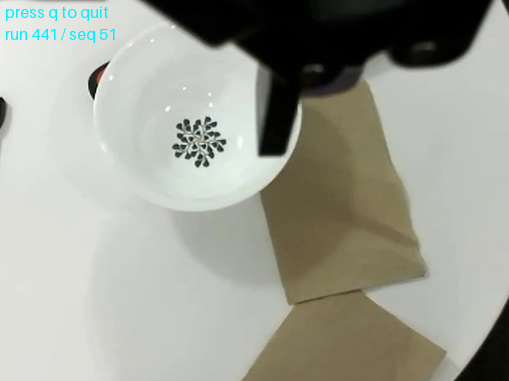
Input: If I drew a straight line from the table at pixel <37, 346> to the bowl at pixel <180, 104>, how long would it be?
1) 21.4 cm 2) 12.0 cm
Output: 1
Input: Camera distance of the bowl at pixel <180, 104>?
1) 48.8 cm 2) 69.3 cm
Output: 1
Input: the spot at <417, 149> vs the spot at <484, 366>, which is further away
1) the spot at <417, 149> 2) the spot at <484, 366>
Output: 2
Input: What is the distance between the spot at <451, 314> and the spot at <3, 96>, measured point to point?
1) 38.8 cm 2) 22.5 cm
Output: 1
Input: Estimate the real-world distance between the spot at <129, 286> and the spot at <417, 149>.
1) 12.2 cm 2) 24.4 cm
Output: 2
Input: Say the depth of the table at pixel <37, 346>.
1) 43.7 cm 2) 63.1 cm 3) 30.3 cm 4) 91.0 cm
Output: 1
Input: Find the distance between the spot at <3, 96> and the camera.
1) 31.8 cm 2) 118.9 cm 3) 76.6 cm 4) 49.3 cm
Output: 4
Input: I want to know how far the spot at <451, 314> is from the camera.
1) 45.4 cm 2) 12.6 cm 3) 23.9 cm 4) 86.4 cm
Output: 1
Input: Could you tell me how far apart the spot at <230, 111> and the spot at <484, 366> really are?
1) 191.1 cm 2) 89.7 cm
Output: 2
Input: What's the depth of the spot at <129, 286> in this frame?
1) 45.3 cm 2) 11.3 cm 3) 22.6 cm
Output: 1
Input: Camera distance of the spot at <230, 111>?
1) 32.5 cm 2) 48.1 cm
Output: 2
